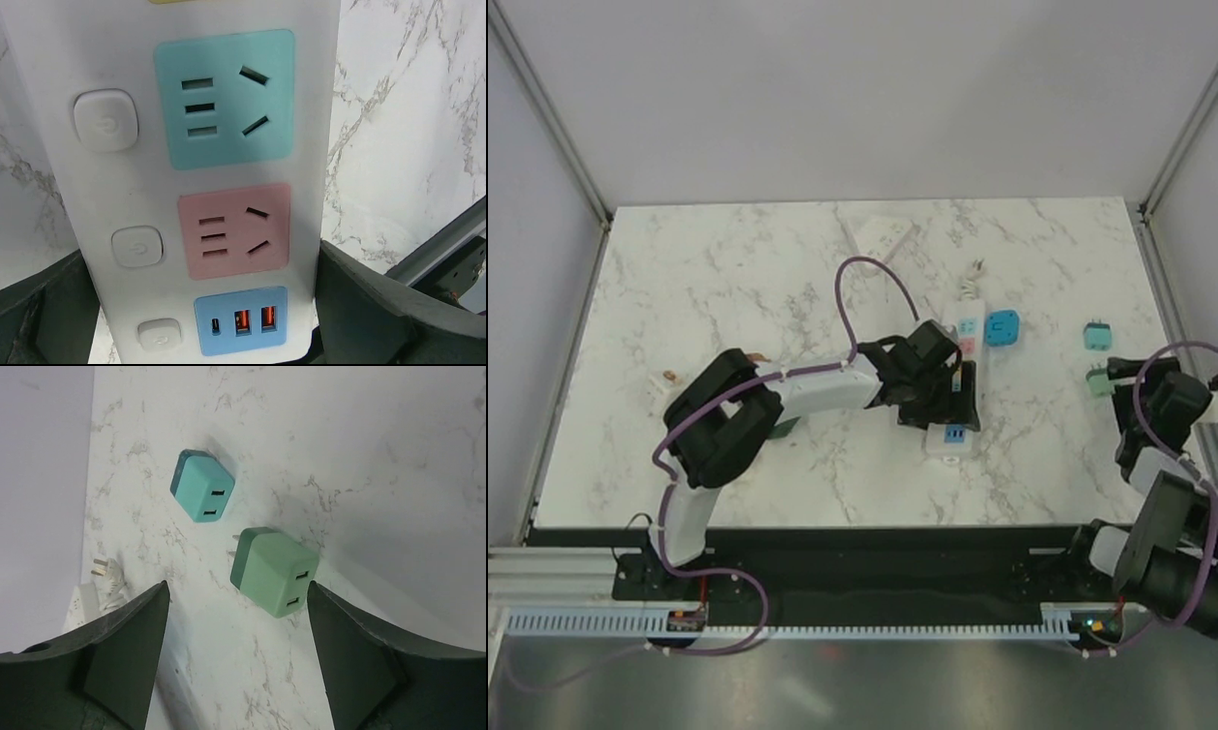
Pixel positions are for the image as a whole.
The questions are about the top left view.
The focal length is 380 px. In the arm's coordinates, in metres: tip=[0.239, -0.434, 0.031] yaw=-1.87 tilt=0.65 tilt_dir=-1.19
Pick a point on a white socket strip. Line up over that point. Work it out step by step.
White socket strip: pixel (215, 114)
Where the gripper would land: (206, 250)
Gap right in the image ≈ -0.011 m, after correcting for the viewing angle (in raw pixels, the point is right of the landing spot)
Gap up in the image ≈ 0.062 m
Image right, in the arm's axes = (cos(yaw), sin(yaw)) = (cos(-1.87), sin(-1.87)) = (-0.295, -0.956)
Image up, in the arm's axes = (-sin(yaw), cos(yaw)) = (0.956, -0.295)
Move = gap right * image right + gap up * image up = -0.011 * (-0.295, -0.956) + 0.062 * (0.956, -0.295) = (0.063, -0.008) m
Target = tip + move = (0.239, -0.434) + (0.063, -0.008) = (0.302, -0.442) m
Length of the move = sqrt(0.063^2 + (-0.008)^2) = 0.064 m
Lined up before moving (within 0.02 m)? 0.064 >= 0.02, so no
